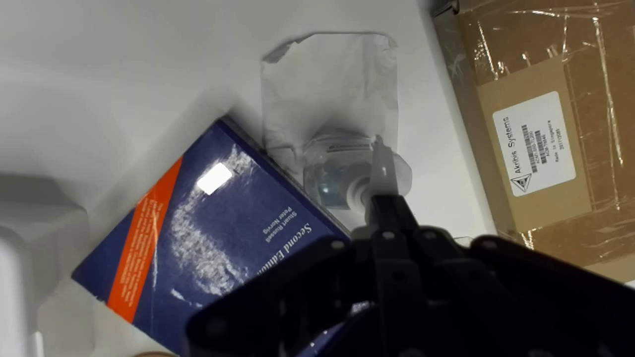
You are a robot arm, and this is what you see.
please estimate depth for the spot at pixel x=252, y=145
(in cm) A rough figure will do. 30 centimeters
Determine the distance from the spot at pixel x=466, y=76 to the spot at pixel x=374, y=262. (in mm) 241 millimeters
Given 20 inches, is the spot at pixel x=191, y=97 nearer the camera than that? yes
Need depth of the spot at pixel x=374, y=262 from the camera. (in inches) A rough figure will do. 4 inches
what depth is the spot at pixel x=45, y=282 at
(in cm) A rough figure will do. 24 centimeters
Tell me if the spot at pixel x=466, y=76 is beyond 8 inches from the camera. yes
